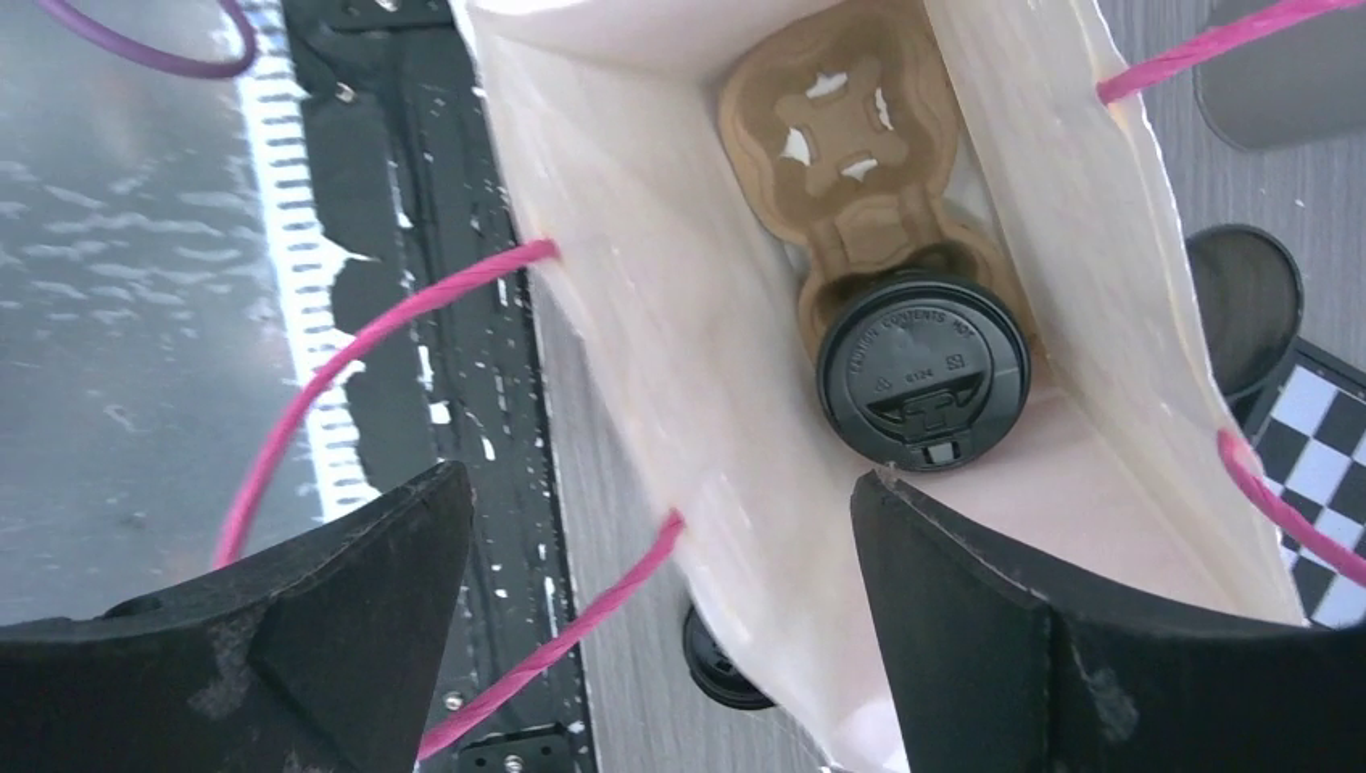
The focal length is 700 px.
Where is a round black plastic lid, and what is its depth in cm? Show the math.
Pixel: (922, 363)
Endpoints: (852, 301), (995, 444)
Apparent size = √((995 - 852)² + (444 - 301)²) = 202 px
True size ≈ 8.3 cm
Depth = focal length · true size / apparent size = 700 · 8.3 / 202 = 28.8 cm
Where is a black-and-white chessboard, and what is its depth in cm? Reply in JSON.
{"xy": [1307, 422], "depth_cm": 44.7}
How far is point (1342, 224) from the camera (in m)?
0.45
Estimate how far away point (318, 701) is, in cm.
8.4
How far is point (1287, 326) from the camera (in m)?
0.35
